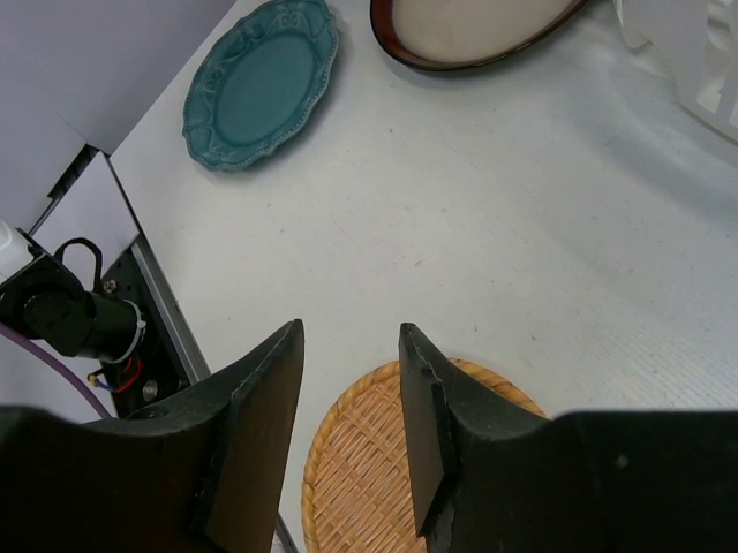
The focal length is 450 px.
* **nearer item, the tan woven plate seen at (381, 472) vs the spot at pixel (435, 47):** the tan woven plate seen at (381, 472)
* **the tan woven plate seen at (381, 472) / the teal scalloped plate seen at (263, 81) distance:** 40.3cm
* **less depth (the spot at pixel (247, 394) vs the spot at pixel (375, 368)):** the spot at pixel (247, 394)
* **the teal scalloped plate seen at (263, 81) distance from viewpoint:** 47.7cm
